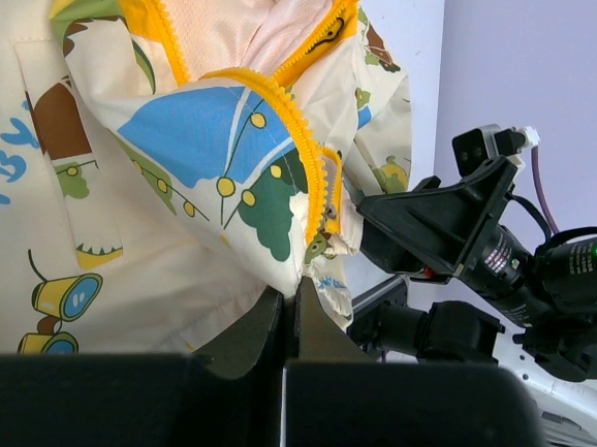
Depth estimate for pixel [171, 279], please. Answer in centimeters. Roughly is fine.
24 centimeters.

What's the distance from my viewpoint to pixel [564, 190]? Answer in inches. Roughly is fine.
25 inches.

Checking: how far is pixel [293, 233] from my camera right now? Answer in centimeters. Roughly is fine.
13 centimeters.

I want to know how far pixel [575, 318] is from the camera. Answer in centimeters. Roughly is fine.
32 centimeters.

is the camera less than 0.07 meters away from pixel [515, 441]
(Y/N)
Y.

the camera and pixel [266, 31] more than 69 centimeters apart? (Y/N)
N.

